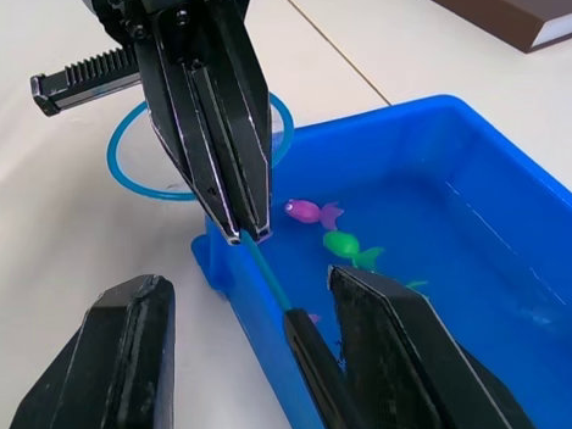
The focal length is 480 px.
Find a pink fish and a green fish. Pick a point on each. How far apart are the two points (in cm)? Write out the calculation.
Pink fish: at (303, 210), depth ≈ 28.6 cm
Green fish: at (340, 243), depth ≈ 27.4 cm
Offset in the image plane ≈ 2.8 cm
Depth offset = 28.6 - 27.4 = 1.2 cm
Distance = sqrt(offset in the image plane^2 + depth offset^2) = sqrt(2.8^2 + 1.2^2) = 3.0 cm
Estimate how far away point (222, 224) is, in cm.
12.3
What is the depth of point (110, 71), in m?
0.164
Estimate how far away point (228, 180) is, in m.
0.127
